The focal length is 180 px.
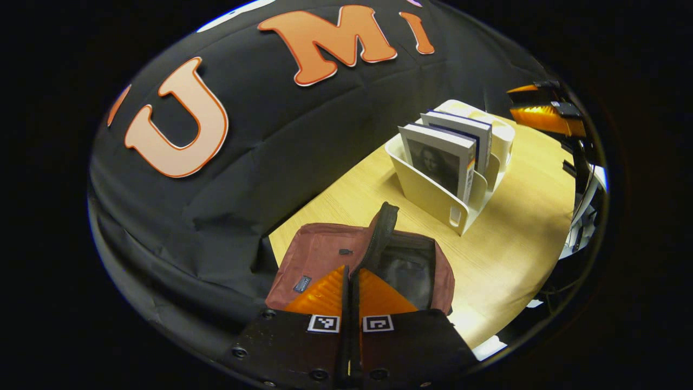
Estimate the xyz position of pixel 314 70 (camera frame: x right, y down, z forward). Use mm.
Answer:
(-76, -347, 303)

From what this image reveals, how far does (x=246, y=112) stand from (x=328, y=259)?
0.42m

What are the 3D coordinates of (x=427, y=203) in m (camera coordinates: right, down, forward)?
(0.201, 0.014, 0.391)

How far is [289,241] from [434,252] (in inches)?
18.37

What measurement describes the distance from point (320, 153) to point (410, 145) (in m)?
0.28

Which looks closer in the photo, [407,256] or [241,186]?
[407,256]

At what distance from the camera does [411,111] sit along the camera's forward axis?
0.61 meters

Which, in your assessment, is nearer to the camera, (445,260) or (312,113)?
(445,260)

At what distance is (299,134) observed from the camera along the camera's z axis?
1.393 ft

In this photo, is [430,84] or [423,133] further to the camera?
[430,84]

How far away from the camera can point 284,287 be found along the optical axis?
0.33m

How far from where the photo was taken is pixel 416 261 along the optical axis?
30.0cm

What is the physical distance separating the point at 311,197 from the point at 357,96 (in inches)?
16.86

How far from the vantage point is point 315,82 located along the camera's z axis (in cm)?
33.3

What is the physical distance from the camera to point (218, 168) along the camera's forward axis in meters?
0.36

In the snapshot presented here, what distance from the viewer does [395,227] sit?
17.33 inches

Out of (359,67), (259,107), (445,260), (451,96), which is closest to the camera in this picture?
(445,260)

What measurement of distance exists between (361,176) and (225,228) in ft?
1.77

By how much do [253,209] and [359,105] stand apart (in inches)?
19.83

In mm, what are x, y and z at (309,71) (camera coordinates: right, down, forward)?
(-86, -341, 298)

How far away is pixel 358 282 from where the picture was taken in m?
0.11

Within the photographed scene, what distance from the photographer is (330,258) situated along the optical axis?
14.11 inches

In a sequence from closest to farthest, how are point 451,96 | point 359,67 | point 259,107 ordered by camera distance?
point 259,107 → point 359,67 → point 451,96
